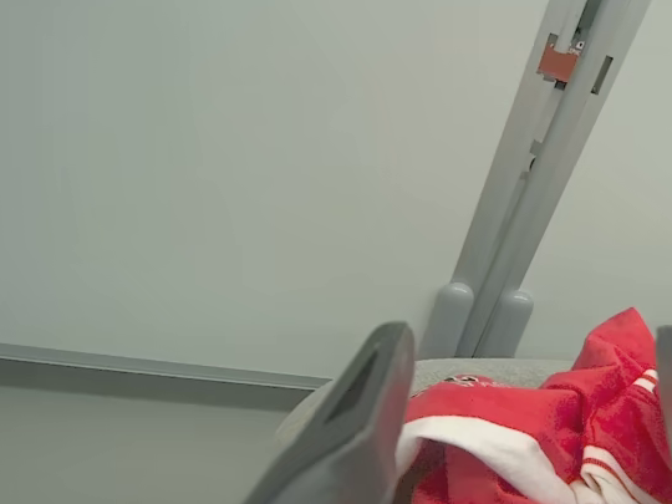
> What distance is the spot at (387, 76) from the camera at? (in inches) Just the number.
20.8
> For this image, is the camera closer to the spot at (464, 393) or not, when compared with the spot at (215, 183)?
yep
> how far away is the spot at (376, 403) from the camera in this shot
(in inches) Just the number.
3.5
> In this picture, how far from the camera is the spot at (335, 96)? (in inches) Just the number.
21.2
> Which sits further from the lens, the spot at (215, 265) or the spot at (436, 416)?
spot at (215, 265)
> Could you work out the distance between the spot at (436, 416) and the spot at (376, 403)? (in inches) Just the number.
5.7
